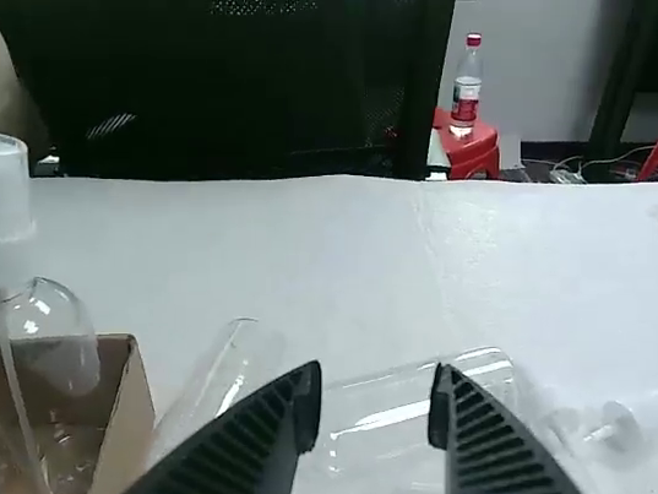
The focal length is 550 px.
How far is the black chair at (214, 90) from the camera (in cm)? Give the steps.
Real size ~ 41.6 cm
Edge pixels: (26, 90), (438, 90)
Apparent size = 438 - 26 = 412 px
Distance = focal length * real size / apparent size = 550 * 41.6 / 412 = 55.5 cm
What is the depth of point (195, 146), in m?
0.57
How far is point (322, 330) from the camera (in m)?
0.31
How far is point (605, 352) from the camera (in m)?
0.30
